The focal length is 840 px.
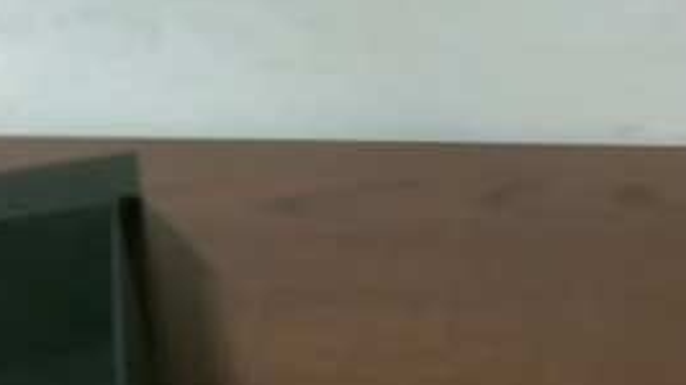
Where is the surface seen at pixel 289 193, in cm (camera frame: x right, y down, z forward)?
(-3.3, 0.2, 55.6)

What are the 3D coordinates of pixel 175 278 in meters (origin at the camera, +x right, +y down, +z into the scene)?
(-0.090, 0.048, 0.470)

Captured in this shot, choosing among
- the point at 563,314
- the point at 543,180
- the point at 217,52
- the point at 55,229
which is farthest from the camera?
the point at 217,52

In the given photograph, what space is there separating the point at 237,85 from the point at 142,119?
0.082m

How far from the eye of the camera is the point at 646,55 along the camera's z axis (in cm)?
57.0

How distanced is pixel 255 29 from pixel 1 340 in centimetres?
30.1

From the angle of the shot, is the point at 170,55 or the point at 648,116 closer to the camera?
the point at 648,116

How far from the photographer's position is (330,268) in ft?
1.539

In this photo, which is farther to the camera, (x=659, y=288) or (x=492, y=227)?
(x=492, y=227)

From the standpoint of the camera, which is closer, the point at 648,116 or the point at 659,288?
the point at 659,288

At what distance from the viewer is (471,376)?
0.376m

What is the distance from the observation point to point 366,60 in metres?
0.607

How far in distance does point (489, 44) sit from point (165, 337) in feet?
1.007

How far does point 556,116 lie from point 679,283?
0.200m

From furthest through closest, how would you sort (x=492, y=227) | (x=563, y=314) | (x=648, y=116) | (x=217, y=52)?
(x=217, y=52)
(x=648, y=116)
(x=492, y=227)
(x=563, y=314)

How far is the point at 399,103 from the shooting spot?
0.616m

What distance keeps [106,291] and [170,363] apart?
0.045 metres

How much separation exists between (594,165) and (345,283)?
215mm

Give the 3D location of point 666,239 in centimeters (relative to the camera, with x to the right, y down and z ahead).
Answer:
(18.9, 2.8, 46.9)

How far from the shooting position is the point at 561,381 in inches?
14.42

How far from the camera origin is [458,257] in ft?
1.535

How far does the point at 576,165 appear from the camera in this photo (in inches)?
22.26

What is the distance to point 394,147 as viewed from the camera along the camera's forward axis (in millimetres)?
611
